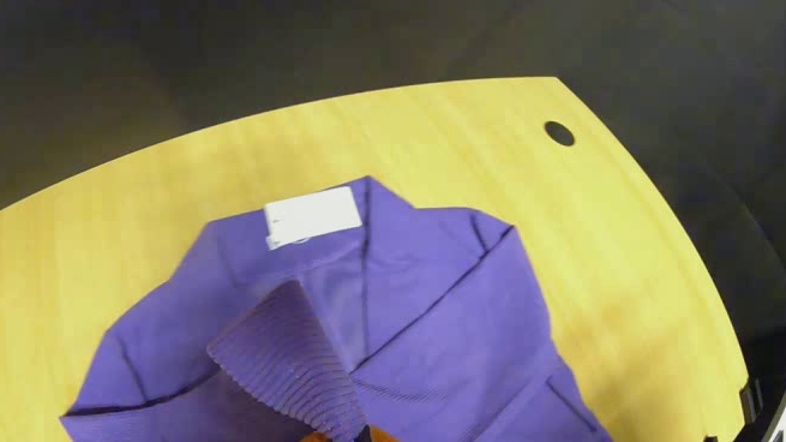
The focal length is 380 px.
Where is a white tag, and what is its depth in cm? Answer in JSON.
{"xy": [306, 216], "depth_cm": 40.1}
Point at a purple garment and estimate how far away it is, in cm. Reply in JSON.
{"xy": [424, 297], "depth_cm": 37.9}
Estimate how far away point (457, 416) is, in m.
0.332
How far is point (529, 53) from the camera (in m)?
0.448
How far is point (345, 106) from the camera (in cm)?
47.3
